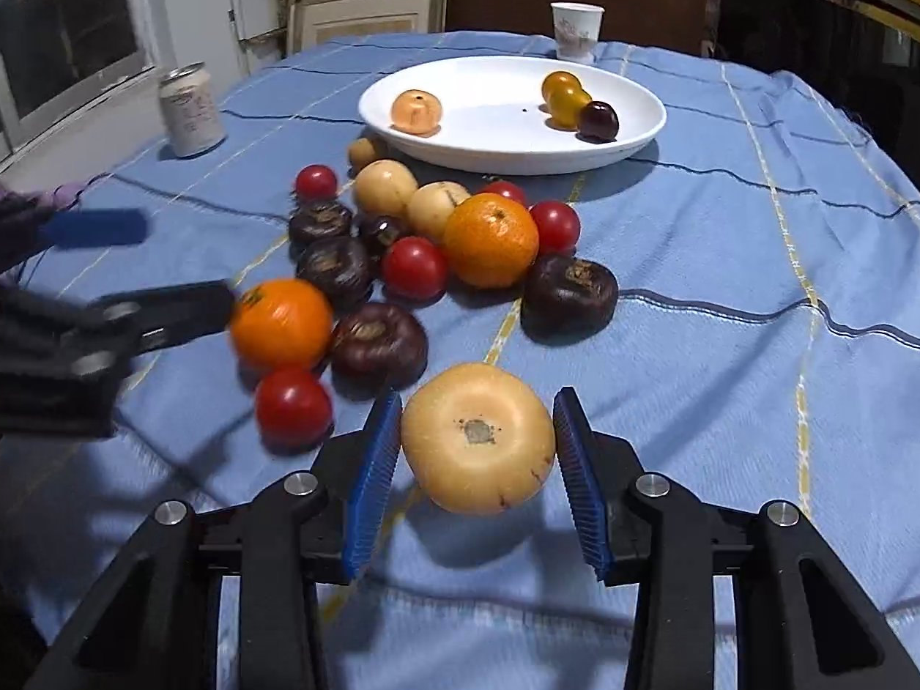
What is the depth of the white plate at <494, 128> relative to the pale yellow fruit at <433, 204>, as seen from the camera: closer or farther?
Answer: Farther.
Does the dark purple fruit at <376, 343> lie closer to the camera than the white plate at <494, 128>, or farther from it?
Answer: Closer.
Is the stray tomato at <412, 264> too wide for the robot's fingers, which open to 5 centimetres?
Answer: No.
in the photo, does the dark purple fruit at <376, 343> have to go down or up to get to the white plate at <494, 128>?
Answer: Up.
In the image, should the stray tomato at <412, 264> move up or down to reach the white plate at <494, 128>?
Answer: Up.
